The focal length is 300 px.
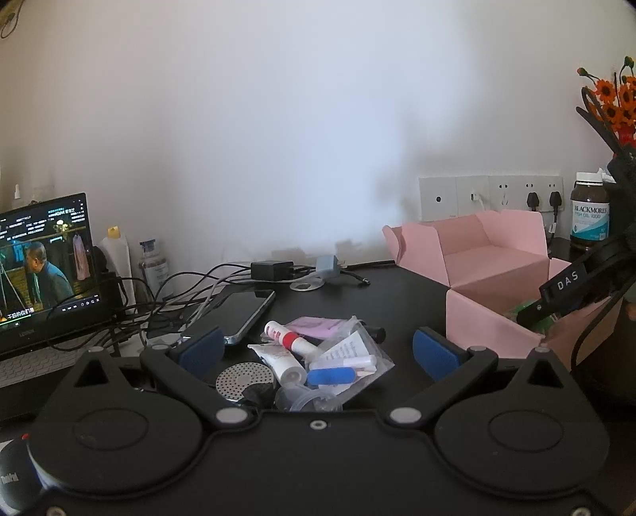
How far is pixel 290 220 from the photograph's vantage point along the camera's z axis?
58.0cm

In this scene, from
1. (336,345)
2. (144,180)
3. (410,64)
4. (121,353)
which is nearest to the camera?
(336,345)

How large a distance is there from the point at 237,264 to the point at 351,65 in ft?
1.560

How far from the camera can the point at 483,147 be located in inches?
21.40

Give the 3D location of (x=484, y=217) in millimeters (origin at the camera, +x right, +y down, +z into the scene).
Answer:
(246, -62, 394)

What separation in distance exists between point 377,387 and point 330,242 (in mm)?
393

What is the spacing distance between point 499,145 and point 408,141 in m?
0.225

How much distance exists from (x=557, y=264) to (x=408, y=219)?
0.338 meters

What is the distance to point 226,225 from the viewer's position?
58.1 cm

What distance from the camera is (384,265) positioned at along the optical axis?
0.542m

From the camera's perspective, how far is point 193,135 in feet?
1.770

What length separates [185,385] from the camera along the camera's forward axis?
68 millimetres

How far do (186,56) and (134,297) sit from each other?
0.543 meters

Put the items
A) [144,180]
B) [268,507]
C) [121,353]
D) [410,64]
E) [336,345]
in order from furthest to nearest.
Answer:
1. [144,180]
2. [410,64]
3. [121,353]
4. [336,345]
5. [268,507]

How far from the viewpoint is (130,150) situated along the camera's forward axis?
540 millimetres

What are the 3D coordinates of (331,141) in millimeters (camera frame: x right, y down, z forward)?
(22, -229, 547)

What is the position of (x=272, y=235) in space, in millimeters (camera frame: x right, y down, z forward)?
(-96, -46, 586)

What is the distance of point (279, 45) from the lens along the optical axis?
0.499m

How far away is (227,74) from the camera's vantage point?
0.511 m

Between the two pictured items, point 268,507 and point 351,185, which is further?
point 351,185

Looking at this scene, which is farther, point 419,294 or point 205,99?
point 205,99

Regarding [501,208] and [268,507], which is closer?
[268,507]

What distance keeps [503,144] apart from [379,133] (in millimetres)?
293
